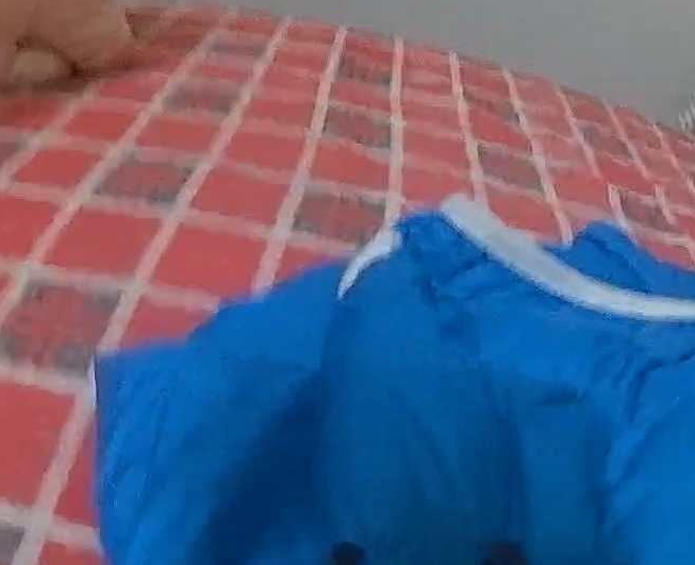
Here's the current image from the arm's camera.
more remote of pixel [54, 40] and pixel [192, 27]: pixel [192, 27]
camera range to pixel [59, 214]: 0.27 meters
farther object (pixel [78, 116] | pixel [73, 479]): pixel [78, 116]
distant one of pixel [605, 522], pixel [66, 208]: pixel [66, 208]
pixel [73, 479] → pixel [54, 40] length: 0.30 meters
